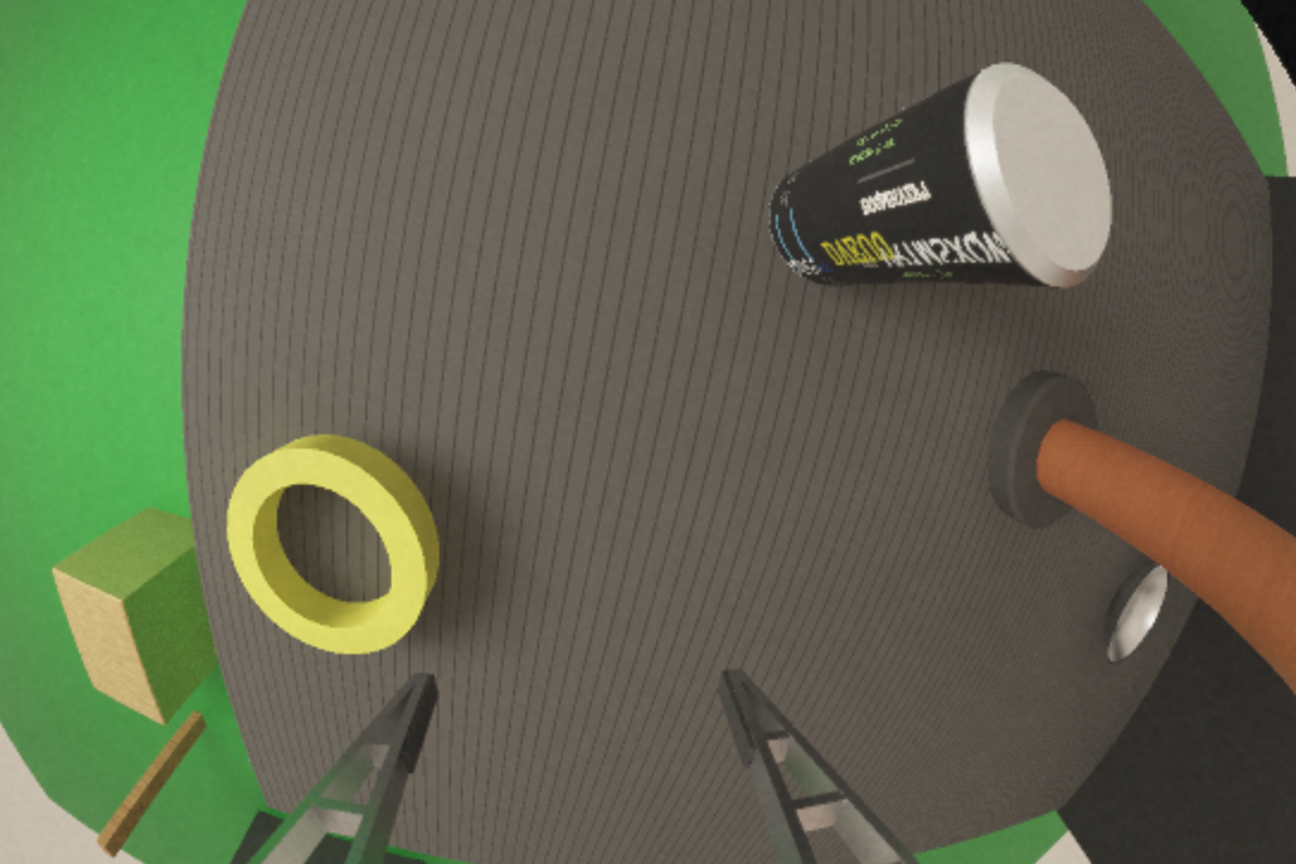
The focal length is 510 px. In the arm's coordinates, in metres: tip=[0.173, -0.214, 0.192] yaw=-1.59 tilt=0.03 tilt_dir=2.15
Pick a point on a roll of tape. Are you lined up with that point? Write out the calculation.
Roll of tape: at (387, 509)
Where the gripper would land: (581, 526)
Offset right in the image ≈ -0.081 m
Offset up in the image ≈ 0.017 m
Image right, in the arm's axes = (cos(yaw), sin(yaw)) = (cos(-1.59), sin(-1.59)) = (-0.019, -1.000)
Image up, in the arm's axes = (-sin(yaw), cos(yaw)) = (1.000, -0.019)
Move = offset right × image right + offset up × image up = -0.081 × (-0.019, -1.000) + 0.017 × (1.000, -0.019) = (0.019, 0.081) m
Goal = tip + move = (0.173, -0.214) + (0.019, 0.081) = (0.192, -0.133) m
Length of the move = √(0.019² + 0.081²) = 0.083 m
Lined up (within 0.02 m)? 0.083 ≥ 0.02, so no
